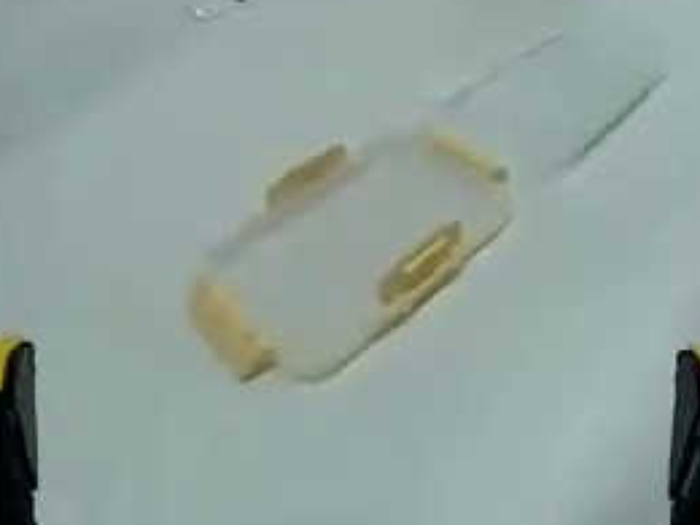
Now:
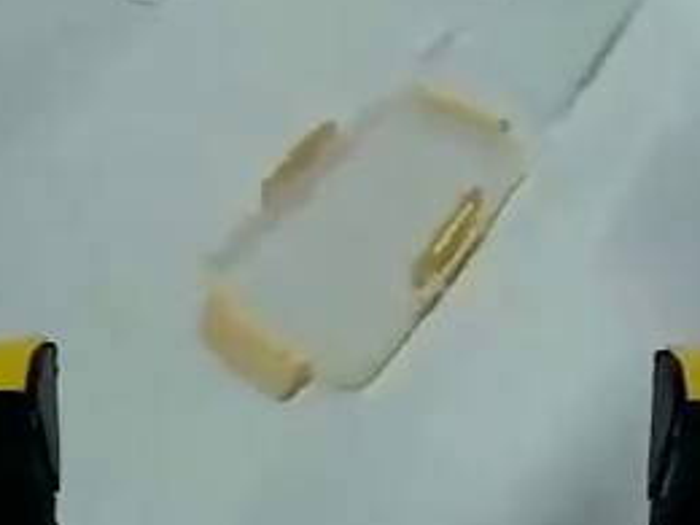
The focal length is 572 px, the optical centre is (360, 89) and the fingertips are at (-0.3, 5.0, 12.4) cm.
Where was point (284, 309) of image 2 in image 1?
[263, 302]
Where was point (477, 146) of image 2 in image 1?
[472, 189]
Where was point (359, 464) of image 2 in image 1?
[299, 447]
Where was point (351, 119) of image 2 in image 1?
[360, 146]
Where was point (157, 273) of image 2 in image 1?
[160, 254]
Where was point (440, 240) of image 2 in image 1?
[410, 263]
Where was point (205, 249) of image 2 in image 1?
[209, 239]
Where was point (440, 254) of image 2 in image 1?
[409, 276]
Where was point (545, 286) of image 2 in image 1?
[507, 321]
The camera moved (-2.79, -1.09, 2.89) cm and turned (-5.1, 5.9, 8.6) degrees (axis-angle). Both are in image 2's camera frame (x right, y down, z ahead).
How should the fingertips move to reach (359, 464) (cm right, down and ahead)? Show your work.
In image 1: (299, 447)
Lens distortion: significant, but it mostly cancels in the depth
With the camera's turn undone = (299, 447) rotated by (5.1, -5.9, -8.6) degrees = (292, 392)
Disparity in y = 392 - 464 = -72 px
Pixels from centre = 392 - 89 = 303 px
Depth = (focal length * move down - pixels from centre * move ahead) / disparity = (572 * (-1.09) - 303 * 2.89) / (-72) = (-623.48 - 875.67) / (-72) = -1499.15 / (-72) = 20.8 cm
Right of the camera ~ 0.0 cm
Down from the camera ~ 16.2 cm
From the fingertips = (right, down, depth) - fingertips = (0.0, 16.2, 20.8) - (-0.3, 5.0, 12.4) = (0.3, 11.2, 8.4) cm
If I closed now, would that point be between the fingertips? no
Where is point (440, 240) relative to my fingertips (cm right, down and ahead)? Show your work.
In image 1: (410, 263)
Lens distortion: small
With the camera's turn undone = (410, 263) rotated by (5.1, -5.9, -8.6) degrees = (372, 203)
Disparity in x = 372 - 440 = -68 px
Pixels from centre = 372 - 360 = 12 px
Depth = (focal length * move right - pixels from centre * move ahead) / disparity = (572 * (-2.79) - 12 * 2.89) / (-68) = (-1595.88 - 34.68) / (-68) = -1630.56 / (-68) = 24.0 cm
Right of the camera ~ 3.5 cm
Down from the camera ~ 6.6 cm
From the fingertips = (right, down, depth) - fingertips = (3.5, 6.6, 24.0) - (-0.3, 5.0, 12.4) = (3.8, 1.6, 11.6) cm
If I closed now, would that point be between the fingertips? no
